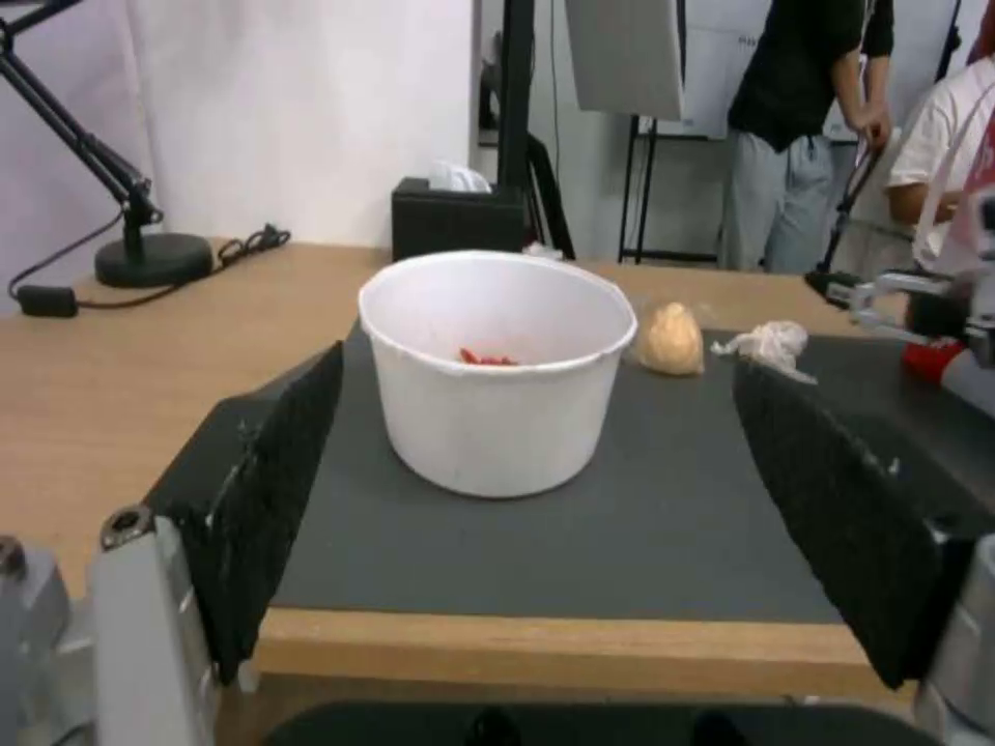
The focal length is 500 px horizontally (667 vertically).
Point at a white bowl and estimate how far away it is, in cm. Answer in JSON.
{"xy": [485, 431], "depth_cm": 34.9}
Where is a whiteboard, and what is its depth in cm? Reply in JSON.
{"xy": [720, 70], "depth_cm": 265.2}
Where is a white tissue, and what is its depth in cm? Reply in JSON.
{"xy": [775, 343], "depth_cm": 56.3}
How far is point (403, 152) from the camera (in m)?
0.838
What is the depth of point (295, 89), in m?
0.805
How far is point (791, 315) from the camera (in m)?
0.734
